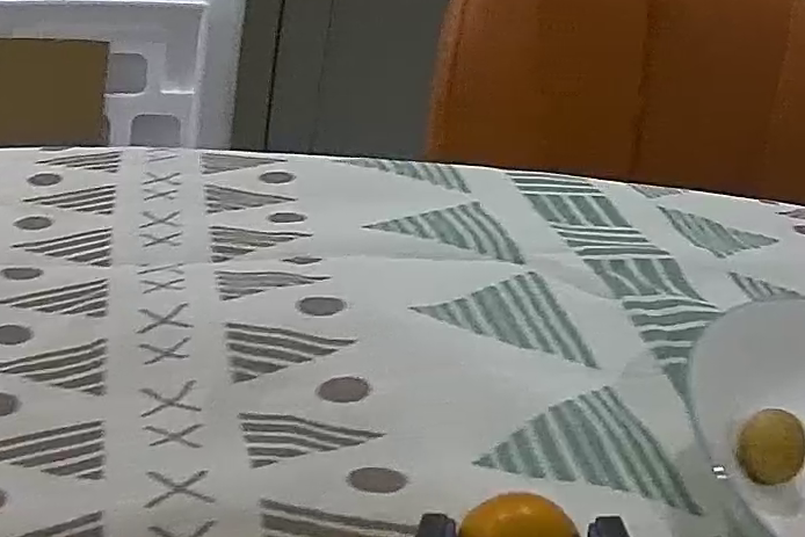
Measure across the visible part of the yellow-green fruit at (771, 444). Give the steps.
True size ≈ 2.7 cm
Edges: (771, 408), (771, 484)
Apparent size = 484 − 408 = 76 px
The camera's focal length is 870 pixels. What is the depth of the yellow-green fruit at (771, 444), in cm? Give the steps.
Depth = focal length × true size / apparent size = 870 × 2.7 / 76 = 30.9 cm
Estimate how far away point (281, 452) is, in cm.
26.7
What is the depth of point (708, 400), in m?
0.296
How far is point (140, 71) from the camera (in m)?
1.468
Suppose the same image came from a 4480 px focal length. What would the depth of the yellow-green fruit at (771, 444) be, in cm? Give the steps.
Depth = focal length × true size / apparent size = 4480 × 2.7 / 76 = 159.2 cm
